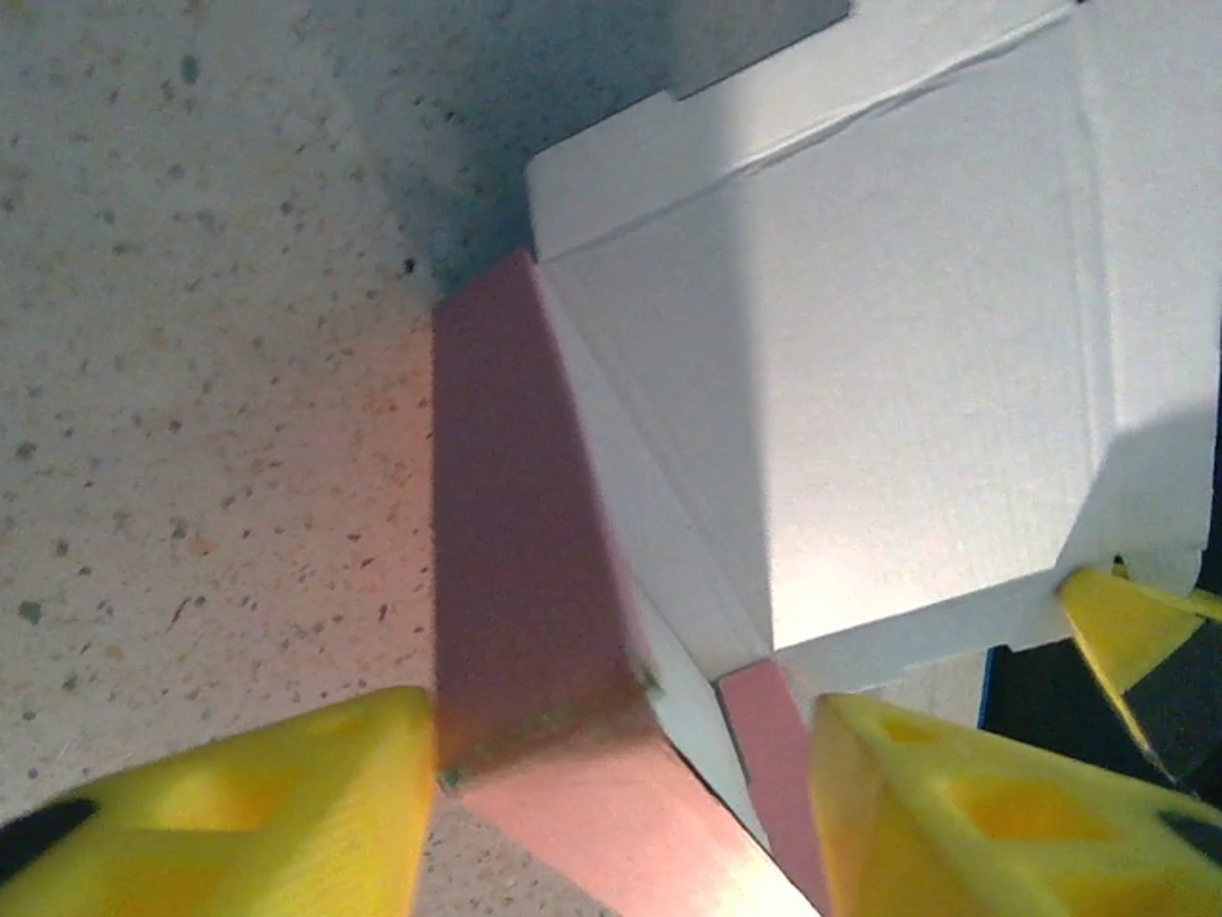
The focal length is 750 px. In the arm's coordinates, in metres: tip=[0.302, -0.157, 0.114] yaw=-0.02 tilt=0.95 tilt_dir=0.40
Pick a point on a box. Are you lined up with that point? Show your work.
Box: pixel (860, 383)
Where the gripper would land if it went straight down: (242, 577)
Gap right in the picture ~ 0.132 m
Gap up in the picture ~ 0.040 m
Picture right, in the arm's axes = (cos(yaw), sin(yaw)) = (cos(-0.02), sin(-0.02)) = (1.000, -0.020)
Picture up, in the arm's axes = (-sin(yaw), cos(yaw)) = (0.020, 1.000)
Move = gap right * picture right + gap up * picture up = 0.132 * (1.000, -0.020) + 0.040 * (0.020, 1.000) = (0.133, 0.037) m
Target = tip + move = (0.302, -0.157) + (0.133, 0.037) = (0.435, -0.120) m
Distance to move = sqrt(0.133**2 + 0.037**2) = 0.138 m
Lined up (within 0.02 m)? 0.138 >= 0.02, so no
